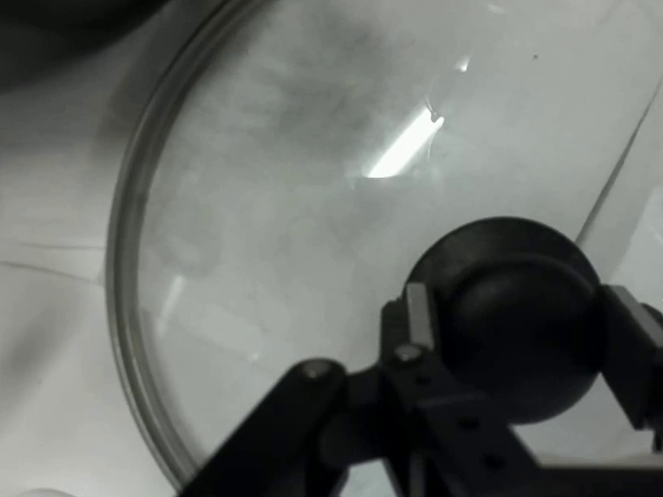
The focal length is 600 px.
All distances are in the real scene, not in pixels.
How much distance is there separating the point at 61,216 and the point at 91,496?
4.33 inches

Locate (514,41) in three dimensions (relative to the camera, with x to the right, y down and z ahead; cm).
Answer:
(6.0, -6.8, 19.1)

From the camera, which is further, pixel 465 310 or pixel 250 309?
pixel 250 309

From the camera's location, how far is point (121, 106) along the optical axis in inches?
8.46

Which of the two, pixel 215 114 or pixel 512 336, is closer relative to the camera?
pixel 512 336

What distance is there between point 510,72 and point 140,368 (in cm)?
16.7

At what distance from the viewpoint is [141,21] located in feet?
0.684

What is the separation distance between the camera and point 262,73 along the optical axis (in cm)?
20.5

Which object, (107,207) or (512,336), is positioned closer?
(512,336)

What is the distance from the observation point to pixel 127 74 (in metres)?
0.213

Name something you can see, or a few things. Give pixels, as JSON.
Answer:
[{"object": "glass lid", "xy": [362, 238]}]

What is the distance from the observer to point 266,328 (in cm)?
22.0

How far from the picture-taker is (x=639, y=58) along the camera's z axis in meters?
0.187

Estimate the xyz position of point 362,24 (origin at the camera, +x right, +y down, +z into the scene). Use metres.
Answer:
(0.011, -0.074, 0.198)

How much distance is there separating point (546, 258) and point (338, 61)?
0.097m

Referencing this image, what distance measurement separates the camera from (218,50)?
0.676 feet

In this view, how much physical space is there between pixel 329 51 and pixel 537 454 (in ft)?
0.519

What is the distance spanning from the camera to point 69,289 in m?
0.231
